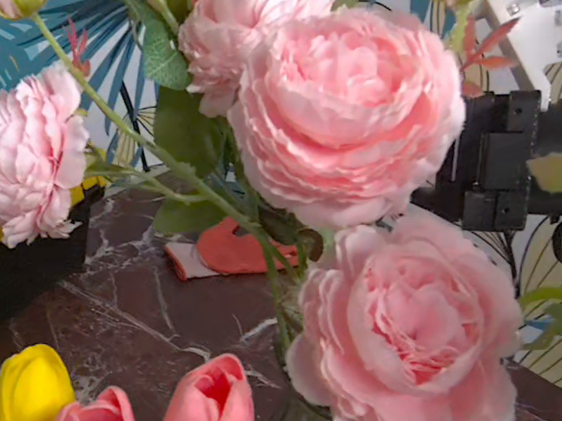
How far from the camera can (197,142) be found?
299mm

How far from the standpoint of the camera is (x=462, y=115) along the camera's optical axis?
209mm

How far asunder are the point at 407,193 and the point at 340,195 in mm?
22

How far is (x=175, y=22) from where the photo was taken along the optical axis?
0.975 feet

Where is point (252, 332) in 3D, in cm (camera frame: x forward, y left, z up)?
(72.4, 4.0, -14.1)

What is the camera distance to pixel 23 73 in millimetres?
715

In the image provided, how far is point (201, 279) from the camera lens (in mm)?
780

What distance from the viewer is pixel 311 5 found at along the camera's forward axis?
271mm

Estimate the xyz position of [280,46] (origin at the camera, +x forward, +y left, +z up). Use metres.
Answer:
(0.209, 0.003, 0.051)

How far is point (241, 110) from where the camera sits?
0.215m

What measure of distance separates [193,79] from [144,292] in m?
0.492

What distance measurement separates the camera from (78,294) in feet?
2.263

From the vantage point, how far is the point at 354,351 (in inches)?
7.88

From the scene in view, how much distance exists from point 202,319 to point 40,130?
1.689 ft

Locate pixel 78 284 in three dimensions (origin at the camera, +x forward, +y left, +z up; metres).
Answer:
(0.705, 0.259, -0.088)

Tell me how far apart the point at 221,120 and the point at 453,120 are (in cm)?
12.2
